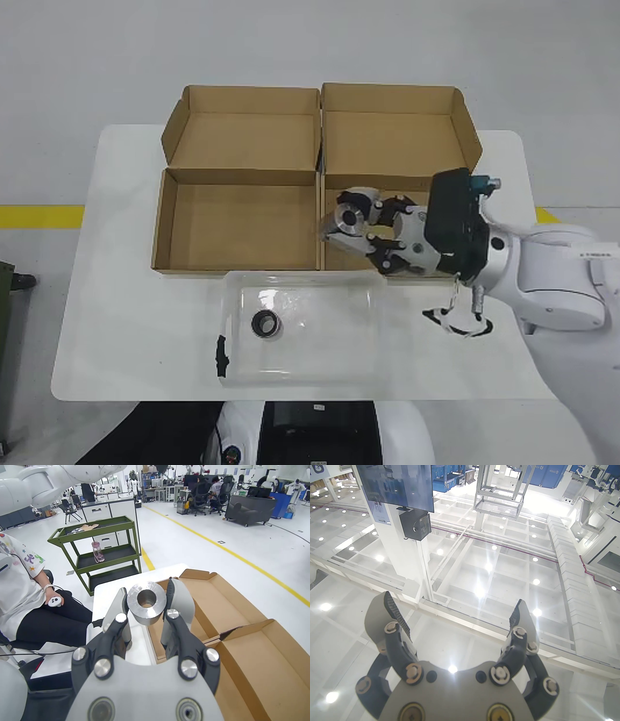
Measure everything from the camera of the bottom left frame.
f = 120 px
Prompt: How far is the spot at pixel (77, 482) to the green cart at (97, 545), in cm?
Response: 78 cm

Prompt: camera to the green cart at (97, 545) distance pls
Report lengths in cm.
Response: 113 cm

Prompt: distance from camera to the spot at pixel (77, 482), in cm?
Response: 40 cm

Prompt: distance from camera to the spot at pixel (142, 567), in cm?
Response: 179 cm

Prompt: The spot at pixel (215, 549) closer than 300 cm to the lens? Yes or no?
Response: Yes

